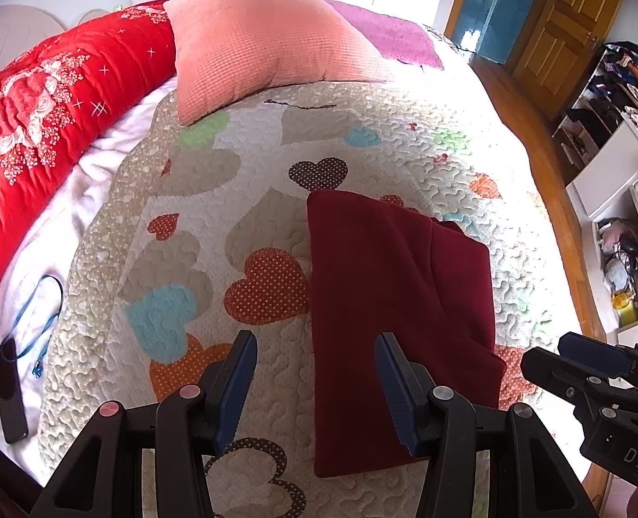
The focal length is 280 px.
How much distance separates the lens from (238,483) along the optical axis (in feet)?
0.587

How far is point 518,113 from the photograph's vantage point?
1.474 meters

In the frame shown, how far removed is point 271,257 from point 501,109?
206.6 cm

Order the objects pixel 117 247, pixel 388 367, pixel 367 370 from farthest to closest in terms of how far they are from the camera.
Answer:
pixel 117 247 > pixel 367 370 > pixel 388 367

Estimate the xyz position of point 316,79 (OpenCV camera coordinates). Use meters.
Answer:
(-0.004, -0.299, 0.407)

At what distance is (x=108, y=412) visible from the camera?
5.8 cm

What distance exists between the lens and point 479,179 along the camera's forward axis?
0.345 metres

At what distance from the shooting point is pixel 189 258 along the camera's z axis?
0.271m

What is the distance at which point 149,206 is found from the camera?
0.977ft

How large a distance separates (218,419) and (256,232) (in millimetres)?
233

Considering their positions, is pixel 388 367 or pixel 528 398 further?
pixel 528 398

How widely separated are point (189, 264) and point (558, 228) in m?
1.548

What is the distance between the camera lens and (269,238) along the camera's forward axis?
0.928 ft

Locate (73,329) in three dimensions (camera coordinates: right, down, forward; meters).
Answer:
(-0.266, 0.072, 0.215)

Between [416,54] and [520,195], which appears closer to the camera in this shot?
[520,195]

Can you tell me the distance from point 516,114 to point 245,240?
7.028 feet

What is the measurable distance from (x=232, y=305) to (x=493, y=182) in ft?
1.238

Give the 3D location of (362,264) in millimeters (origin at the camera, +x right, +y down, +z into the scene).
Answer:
(35, 4, 230)

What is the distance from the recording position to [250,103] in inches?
14.71

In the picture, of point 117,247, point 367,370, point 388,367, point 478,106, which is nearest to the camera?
point 388,367

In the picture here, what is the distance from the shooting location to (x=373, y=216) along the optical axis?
0.247 meters

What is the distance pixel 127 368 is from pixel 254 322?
140 millimetres
